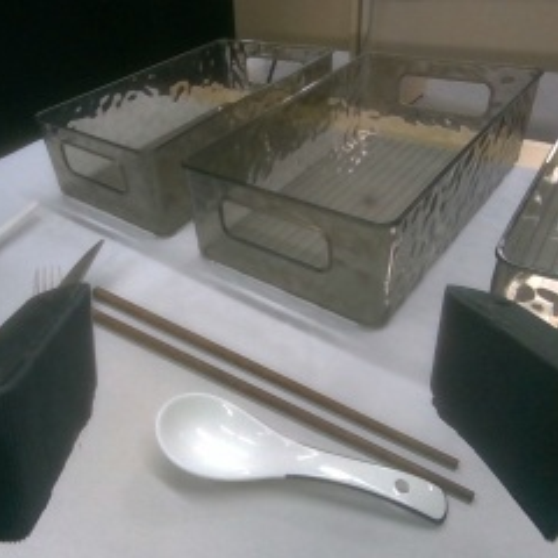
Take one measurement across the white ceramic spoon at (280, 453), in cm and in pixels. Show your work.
True size ≈ 13.3 cm
Edge pixels: (157, 423), (444, 495)
Size in pixels = √((444 - 157)² + (495 - 423)²) = 296 px
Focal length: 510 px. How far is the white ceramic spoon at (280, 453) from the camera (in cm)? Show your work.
Depth = focal length · true size / size in pixels = 510 · 13.3 / 296 = 22.9 cm
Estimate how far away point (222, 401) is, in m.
0.259
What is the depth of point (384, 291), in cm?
28.5
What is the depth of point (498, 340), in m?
0.073
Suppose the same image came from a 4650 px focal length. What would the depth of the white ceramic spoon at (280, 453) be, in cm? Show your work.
Depth = focal length · true size / size in pixels = 4650 · 13.3 / 296 = 208.9 cm
